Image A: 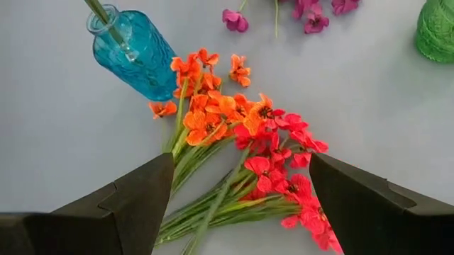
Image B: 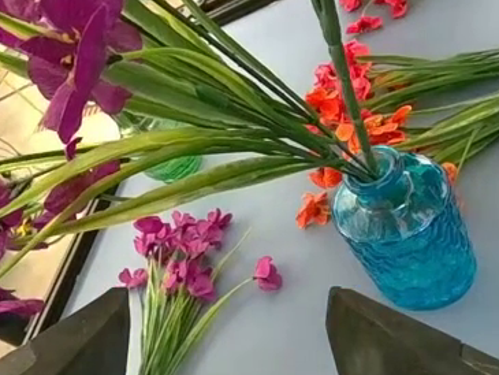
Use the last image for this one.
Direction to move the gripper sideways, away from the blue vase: left.
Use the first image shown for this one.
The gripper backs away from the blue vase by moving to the right.
